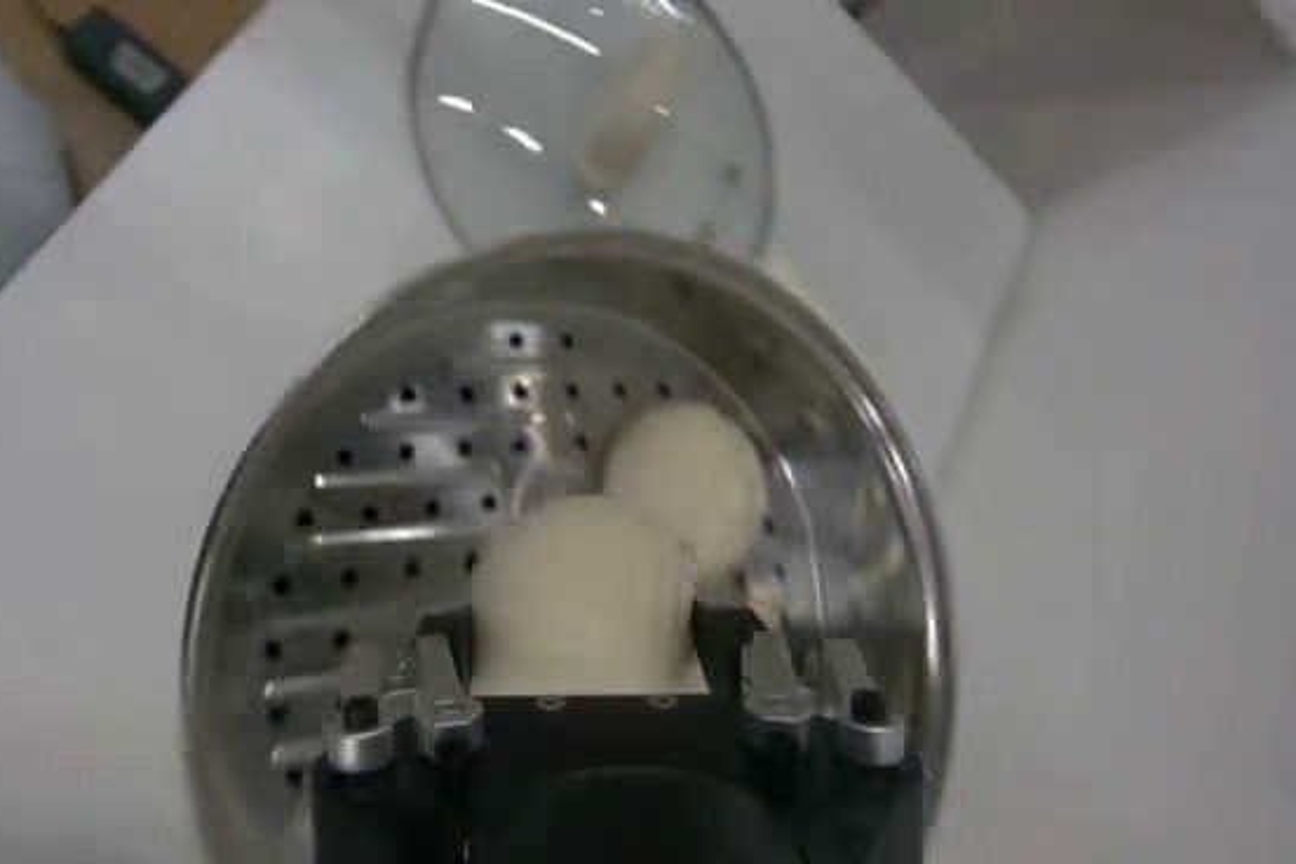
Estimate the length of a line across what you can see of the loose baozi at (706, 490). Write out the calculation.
Actual size ≈ 7.0 cm
Edge pixels: (634, 426), (756, 535)
Size in pixels = sqrt((756 - 634)^2 + (535 - 426)^2) = 164 px
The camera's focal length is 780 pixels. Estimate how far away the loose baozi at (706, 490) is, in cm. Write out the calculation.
Depth = focal length * actual size / size in pixels = 780 * 7.0 / 164 = 33.3 cm
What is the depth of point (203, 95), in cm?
44.2
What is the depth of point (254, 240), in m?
0.443
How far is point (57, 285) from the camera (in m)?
0.400
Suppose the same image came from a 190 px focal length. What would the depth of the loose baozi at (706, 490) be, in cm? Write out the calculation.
Depth = focal length * actual size / size in pixels = 190 * 7.0 / 164 = 8.1 cm
